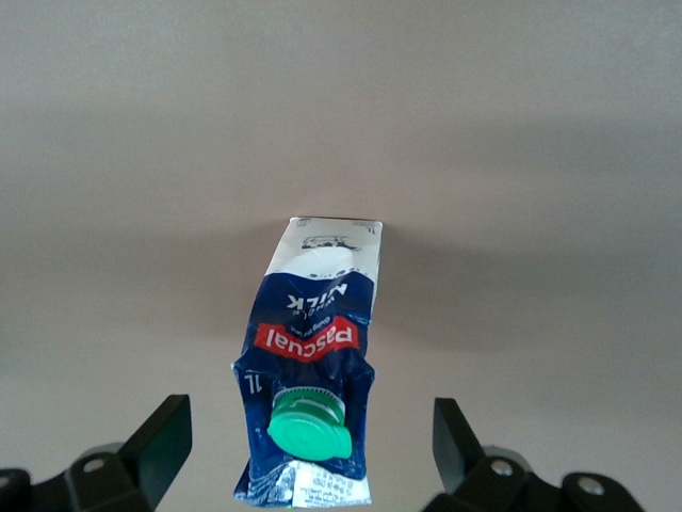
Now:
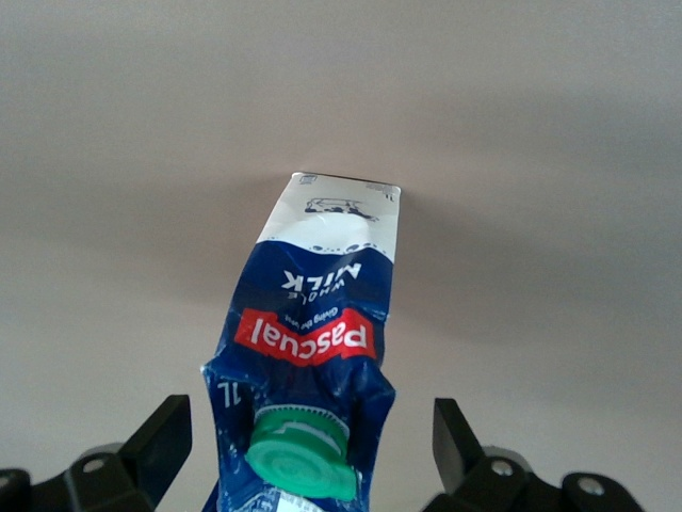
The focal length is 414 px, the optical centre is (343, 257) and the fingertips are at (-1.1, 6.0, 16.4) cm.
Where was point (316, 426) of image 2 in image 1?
[318, 401]
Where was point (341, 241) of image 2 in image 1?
[332, 268]
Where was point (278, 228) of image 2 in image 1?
[281, 263]
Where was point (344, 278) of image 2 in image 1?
[334, 295]
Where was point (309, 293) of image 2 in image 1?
[308, 310]
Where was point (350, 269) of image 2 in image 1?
[338, 288]
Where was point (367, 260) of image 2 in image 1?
[351, 281]
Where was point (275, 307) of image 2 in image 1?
[283, 321]
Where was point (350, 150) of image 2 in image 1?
[336, 195]
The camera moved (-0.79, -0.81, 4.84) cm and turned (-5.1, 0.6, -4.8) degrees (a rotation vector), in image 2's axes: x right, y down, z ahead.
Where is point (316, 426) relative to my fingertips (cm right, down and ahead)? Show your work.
Match in image 1: (318, 401)
Lens distortion: small
With the camera's turn undone = (318, 401) rotated by (5.1, -0.6, 4.8) degrees = (304, 358)
Parallax in y = 358 − 426 = -68 px
Pixels from centre = 358 − 257 = 101 px
Depth = (focal length × move down − pixels from centre × move ahead) / parallax = (414 × (-0.81) − 101 × 4.84) / (-68) = (-335.34 − 488.84) / (-68) = -824.18 / (-68) = 12.1 cm
Right of the camera = (x − centre x) × depth / focal length = (316 − 343) × 12.1 / 414 = -0.8 cm
Down from the camera = (y − centre y) × depth / focal length = (426 − 257) × 12.1 / 414 = 4.9 cm
From the fingertips = (right, down, depth) − fingertips = (-0.8, 4.9, 12.1) − (-1.1, 6.0, 16.4) = (0.3, -1.1, -4.3) cm
Between the fingers? maybe
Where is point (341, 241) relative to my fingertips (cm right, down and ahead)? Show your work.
Match in image 1: (332, 268)
Lens distortion: small
With the camera's turn undone = (332, 268) rotated by (5.1, -0.6, 4.8) degrees = (328, 230)
Parallax in x = 328 − 341 = -13 px
Pixels from centre = 328 − 343 = -15 px
Depth = (focal length × move right − pixels from centre × move ahead) / parallax = (414 × (-0.79) − (-15) × 4.84) / (-13) = (-327.06 − (-72.6)) / (-13) = -254.46 / (-13) = 19.6 cm
Right of the camera = (x − centre x) × depth / focal length = (341 − 343) × 19.6 / 414 = -0.1 cm
Down from the camera = (y − centre y) × depth / focal length = (241 − 257) × 19.6 / 414 = -0.8 cm
From the fingertips = (right, down, depth) − fingertips = (-0.1, -0.8, 19.6) − (-1.1, 6.0, 16.4) = (1.0, -6.8, 3.2) cm
Between the fingers? no
